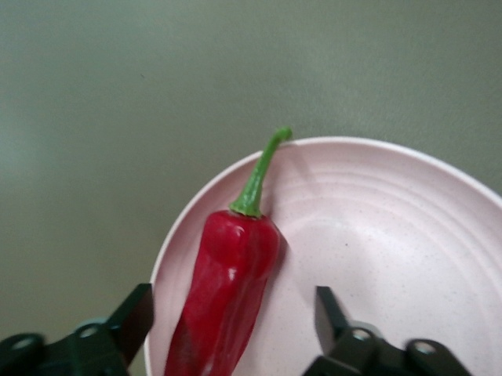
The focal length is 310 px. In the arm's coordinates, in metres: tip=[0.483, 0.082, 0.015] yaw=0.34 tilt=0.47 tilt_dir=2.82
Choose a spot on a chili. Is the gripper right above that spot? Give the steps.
Chili: at (232, 274)
Where the gripper would land: (234, 306)
Error right in the image ≈ 0.010 m
Error up in the image ≈ 0.019 m
Image right, in the arm's axes = (cos(yaw), sin(yaw)) = (cos(0.34), sin(0.34)) = (0.943, 0.333)
Image up, in the arm's axes = (-sin(yaw), cos(yaw)) = (-0.333, 0.943)
Move = error right × image right + error up × image up = 0.010 × (0.943, 0.333) + 0.019 × (-0.333, 0.943) = (0.003, 0.021) m
Target = tip + move = (0.483, 0.082) + (0.003, 0.021) = (0.486, 0.103) m
Distance to move = √(0.003² + 0.021²) = 0.021 m
Lined up (within 0.02 m)? 0.021 ≥ 0.02, so no
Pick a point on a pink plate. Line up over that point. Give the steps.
Pink plate: at (391, 235)
Where the gripper would land: (234, 306)
Error right in the image ≈ 0.082 m
Error up in the image ≈ 0.036 m
Image right, in the arm's axes = (cos(yaw), sin(yaw)) = (cos(0.34), sin(0.34)) = (0.943, 0.333)
Image up, in the arm's axes = (-sin(yaw), cos(yaw)) = (-0.333, 0.943)
Move = error right × image right + error up × image up = 0.082 × (0.943, 0.333) + 0.036 × (-0.333, 0.943) = (0.065, 0.061) m
Target = tip + move = (0.483, 0.082) + (0.065, 0.061) = (0.548, 0.143) m
Distance to move = √(0.065² + 0.061²) = 0.089 m
Lined up before the move (within 0.02 m)? 0.089 ≥ 0.02, so no
